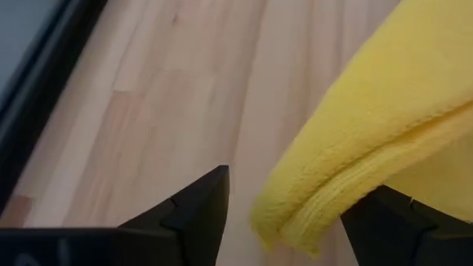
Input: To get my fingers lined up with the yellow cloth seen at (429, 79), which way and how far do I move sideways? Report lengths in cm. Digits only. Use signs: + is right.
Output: +4.4
